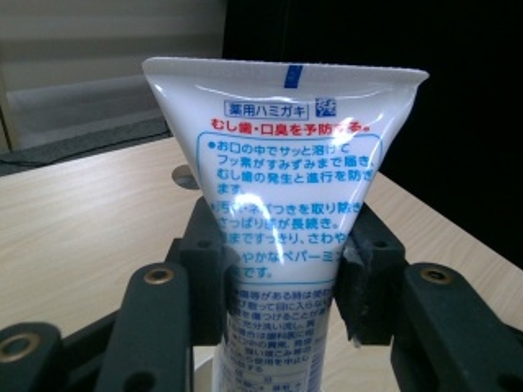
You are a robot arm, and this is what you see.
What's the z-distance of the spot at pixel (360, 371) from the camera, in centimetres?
28.4
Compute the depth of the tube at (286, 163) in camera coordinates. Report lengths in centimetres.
8.2
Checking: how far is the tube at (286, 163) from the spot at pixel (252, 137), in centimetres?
1.0
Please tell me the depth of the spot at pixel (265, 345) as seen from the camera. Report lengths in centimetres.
8.4
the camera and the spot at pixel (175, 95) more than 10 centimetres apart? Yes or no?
no
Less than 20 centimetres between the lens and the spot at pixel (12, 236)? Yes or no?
no
